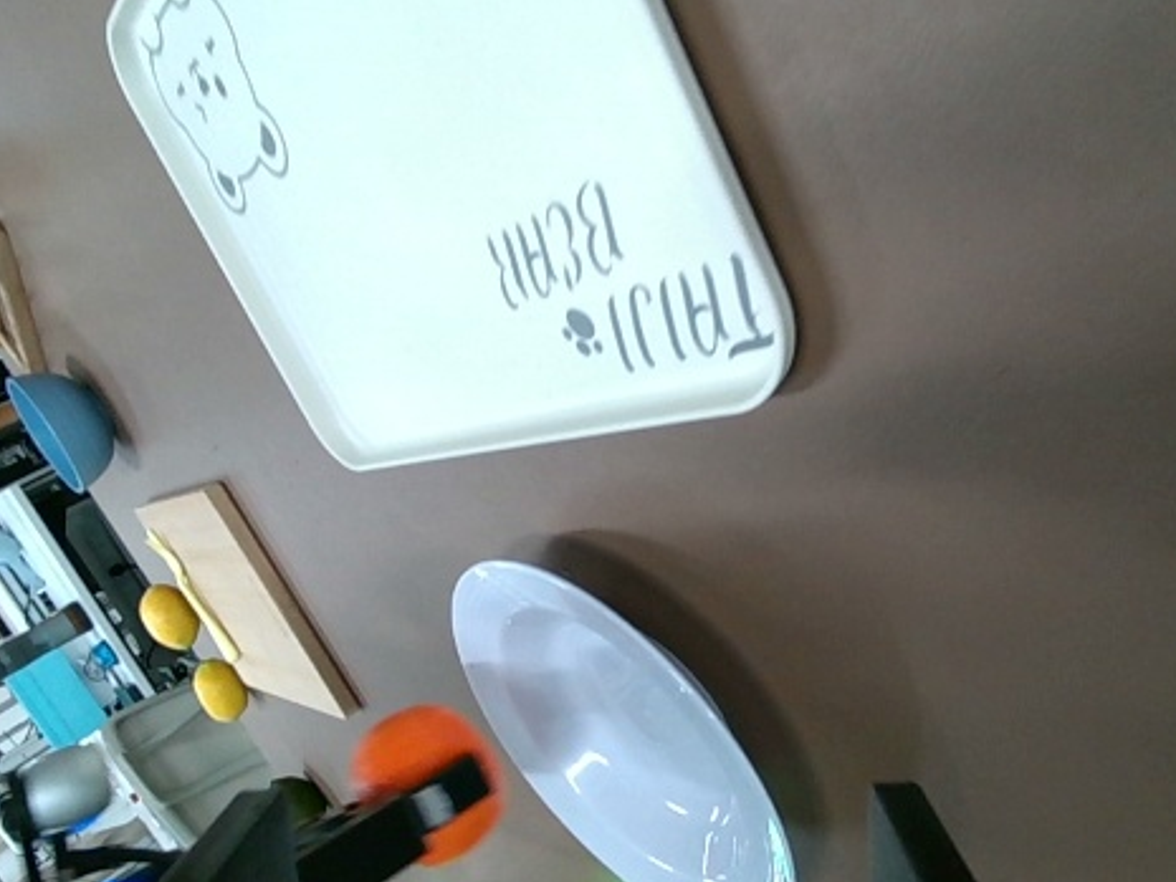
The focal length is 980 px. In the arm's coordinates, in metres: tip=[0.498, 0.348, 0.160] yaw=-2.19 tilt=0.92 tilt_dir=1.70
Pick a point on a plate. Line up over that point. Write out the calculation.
Plate: pixel (610, 731)
Where the gripper would land: (1029, 384)
Gap right in the picture ~ -0.156 m
Gap up in the picture ~ -0.295 m
Picture right, in the arm's axes = (cos(yaw), sin(yaw)) = (cos(-2.19), sin(-2.19)) = (-0.580, -0.814)
Picture up, in the arm's axes = (-sin(yaw), cos(yaw)) = (0.814, -0.580)
Move = gap right * picture right + gap up * picture up = -0.156 * (-0.580, -0.814) + (-0.295) * (0.814, -0.580) = (-0.150, 0.298) m
Goal = tip + move = (0.498, 0.348) + (-0.150, 0.298) = (0.348, 0.646) m
Length of the move = sqrt((-0.150)**2 + 0.298**2) = 0.334 m
Lined up to begin with (within 0.02 m)? 0.334 >= 0.02, so no
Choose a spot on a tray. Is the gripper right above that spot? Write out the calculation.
Tray: pixel (403, 66)
Where the gripper would land: (1029, 384)
Gap right in the picture ~ -0.253 m
Gap up in the picture ~ 0.029 m
Picture right, in the arm's axes = (cos(yaw), sin(yaw)) = (cos(-2.19), sin(-2.19)) = (-0.580, -0.814)
Picture up, in the arm's axes = (-sin(yaw), cos(yaw)) = (0.814, -0.580)
Move = gap right * picture right + gap up * picture up = -0.253 * (-0.580, -0.814) + 0.029 * (0.814, -0.580) = (0.170, 0.189) m
Goal = tip + move = (0.498, 0.348) + (0.170, 0.189) = (0.668, 0.537) m
Length of the move = sqrt(0.170**2 + 0.189**2) = 0.254 m
Lined up (within 0.02 m)? 0.254 >= 0.02, so no
